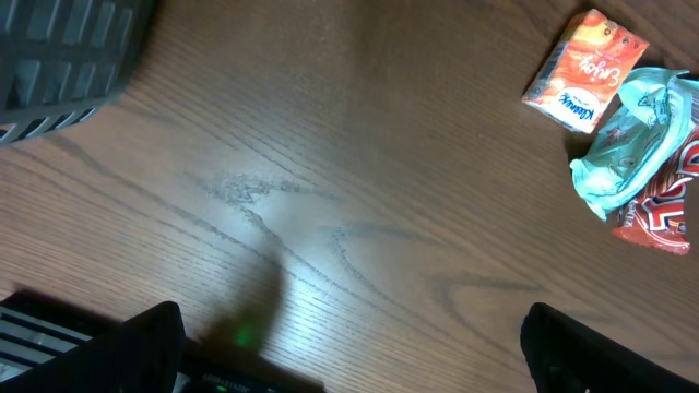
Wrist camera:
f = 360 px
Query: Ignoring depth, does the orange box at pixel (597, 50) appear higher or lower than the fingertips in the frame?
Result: higher
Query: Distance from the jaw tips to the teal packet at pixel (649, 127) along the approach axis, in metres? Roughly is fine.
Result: 0.19
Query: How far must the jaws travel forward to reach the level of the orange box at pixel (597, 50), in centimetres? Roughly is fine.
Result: 20
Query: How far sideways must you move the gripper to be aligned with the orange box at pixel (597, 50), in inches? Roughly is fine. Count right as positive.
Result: +7
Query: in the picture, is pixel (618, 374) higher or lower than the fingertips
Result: lower
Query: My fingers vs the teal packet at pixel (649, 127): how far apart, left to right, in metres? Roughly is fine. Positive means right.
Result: +0.23
